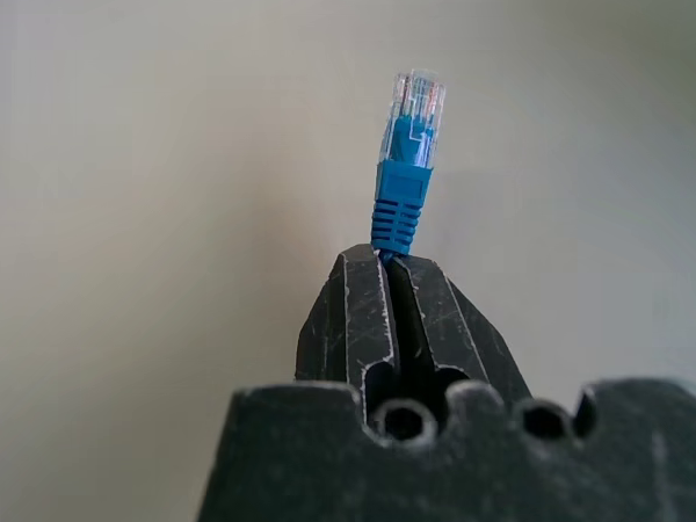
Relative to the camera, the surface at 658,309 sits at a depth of 0.112 metres.
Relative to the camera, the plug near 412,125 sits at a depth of 0.098 metres.
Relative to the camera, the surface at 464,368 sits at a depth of 0.062 metres.
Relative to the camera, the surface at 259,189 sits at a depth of 0.129 metres.
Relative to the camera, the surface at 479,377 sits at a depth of 0.061 metres.
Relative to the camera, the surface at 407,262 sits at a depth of 0.093 metres.
